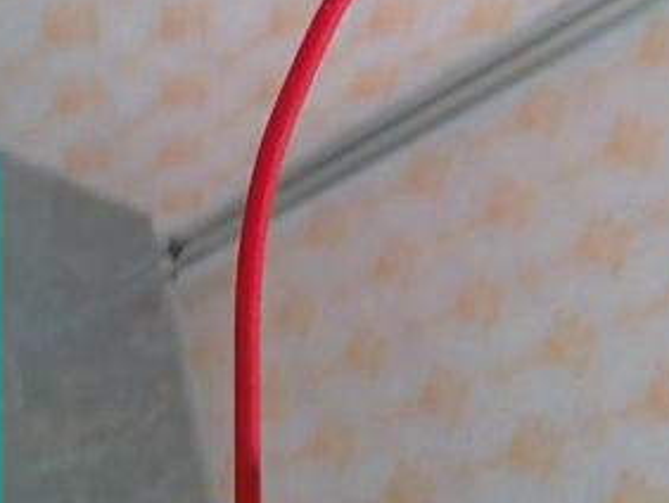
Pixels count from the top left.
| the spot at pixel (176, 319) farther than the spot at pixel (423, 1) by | 6 inches |
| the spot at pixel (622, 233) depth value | 33 inches |
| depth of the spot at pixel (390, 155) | 38 inches |
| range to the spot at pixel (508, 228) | 35 inches |
